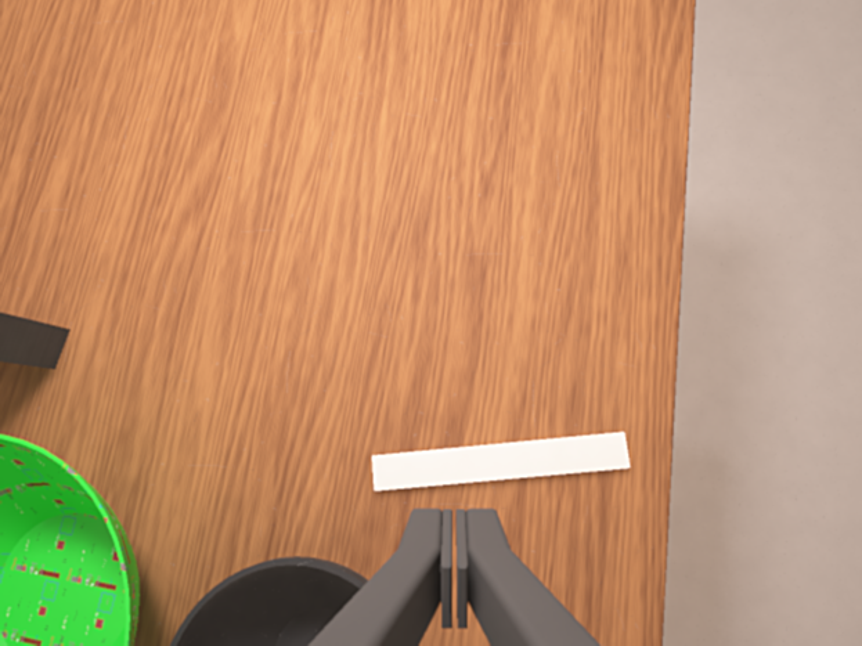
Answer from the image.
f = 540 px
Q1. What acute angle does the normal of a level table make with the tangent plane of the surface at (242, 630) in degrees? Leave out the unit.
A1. 45

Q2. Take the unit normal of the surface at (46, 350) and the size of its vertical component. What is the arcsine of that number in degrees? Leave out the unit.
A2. 0

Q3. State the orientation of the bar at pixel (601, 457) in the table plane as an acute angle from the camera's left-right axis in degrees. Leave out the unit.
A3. 5

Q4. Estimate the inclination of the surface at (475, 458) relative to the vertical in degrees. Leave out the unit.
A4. 90

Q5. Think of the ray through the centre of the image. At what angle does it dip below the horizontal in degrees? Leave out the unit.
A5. 77

